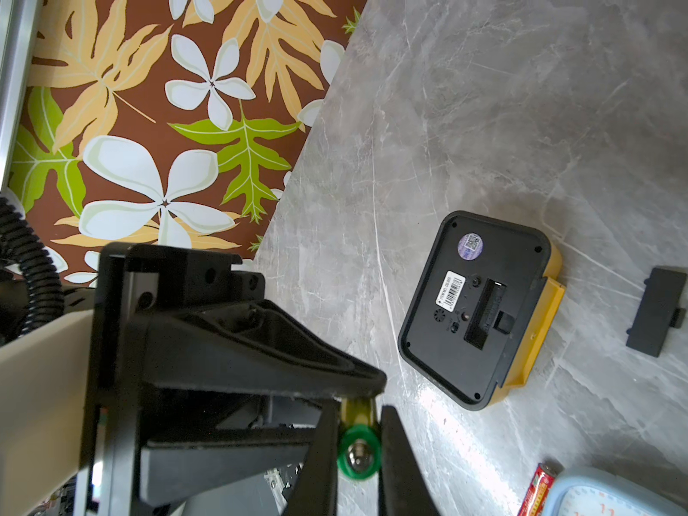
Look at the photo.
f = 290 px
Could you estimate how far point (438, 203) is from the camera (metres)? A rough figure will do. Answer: From where the picture was taken, point (438, 203) is about 0.34 metres away.
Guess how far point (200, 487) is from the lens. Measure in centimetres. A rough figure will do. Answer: The distance from the camera to point (200, 487) is 10 centimetres.
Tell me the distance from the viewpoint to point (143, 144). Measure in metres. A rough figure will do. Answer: Looking through the camera, point (143, 144) is about 0.53 metres away.
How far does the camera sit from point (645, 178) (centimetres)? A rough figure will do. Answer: From the lens, point (645, 178) is about 21 centimetres away.
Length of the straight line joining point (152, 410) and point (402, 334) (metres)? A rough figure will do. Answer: The distance from point (152, 410) to point (402, 334) is 0.23 metres.
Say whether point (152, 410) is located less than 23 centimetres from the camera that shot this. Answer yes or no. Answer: Yes
